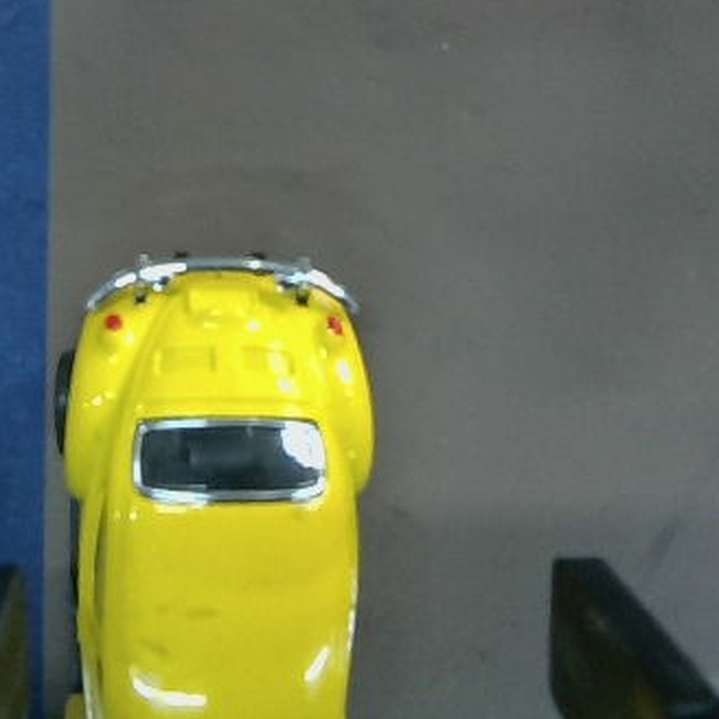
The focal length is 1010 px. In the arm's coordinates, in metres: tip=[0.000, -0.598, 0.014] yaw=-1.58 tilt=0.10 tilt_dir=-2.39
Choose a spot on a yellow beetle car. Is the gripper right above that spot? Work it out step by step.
Yellow beetle car: pixel (211, 395)
Spot straight below the gripper: (285, 604)
Error right in the image ≈ -0.011 m
Error up in the image ≈ 0.038 m
Image right, in the arm's axes = (cos(yaw), sin(yaw)) = (cos(-1.58), sin(-1.58)) = (-0.009, -1.000)
Image up, in the arm's axes = (-sin(yaw), cos(yaw)) = (1.000, -0.009)
Move = error right · image right + error up · image up = -0.011 · (-0.009, -1.000) + 0.038 · (1.000, -0.009) = (0.038, 0.011) m
New position = tip + move = (0.000, -0.598) + (0.038, 0.011) = (0.038, -0.587) m
Length of the move = √(0.038² + 0.011²) = 0.040 m
Lined up (within 0.02 m)? 0.040 ≥ 0.02, so no
